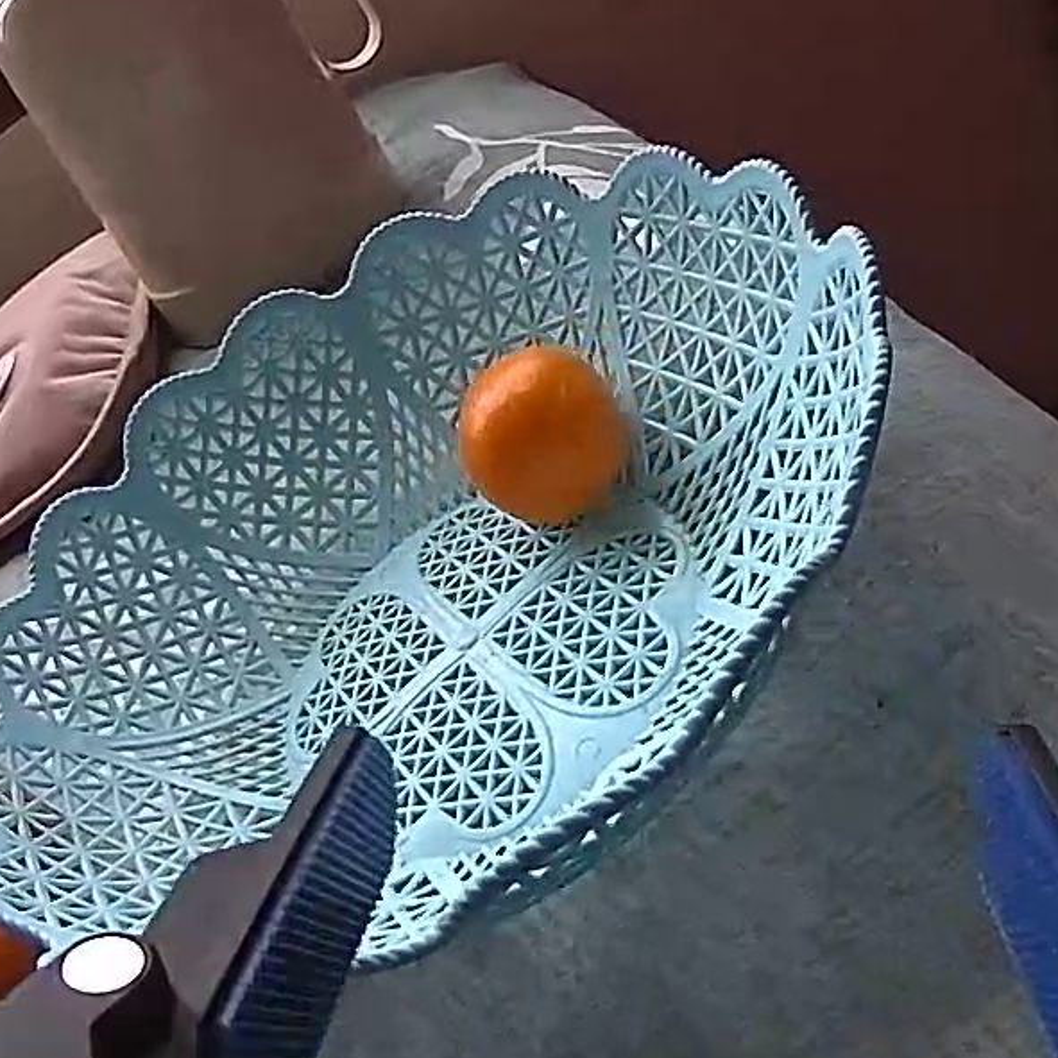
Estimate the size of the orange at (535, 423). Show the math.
Real size ≈ 4.1 cm
Opposite edges: (500, 356), (585, 518)
Apparent size = √((585 - 500)² + (518 - 356)²) = 183 px
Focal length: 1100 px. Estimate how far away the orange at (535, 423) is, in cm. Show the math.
Distance from the camera = focal length · real size / apparent size = 1100 · 4.1 / 183 = 24.6 cm
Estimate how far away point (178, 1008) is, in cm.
7.3
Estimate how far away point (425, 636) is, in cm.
24.6
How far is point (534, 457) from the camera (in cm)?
23.9
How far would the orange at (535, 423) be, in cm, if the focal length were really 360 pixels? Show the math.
Distance from the camera = focal length · real size / apparent size = 360 · 4.1 / 183 = 8.1 cm
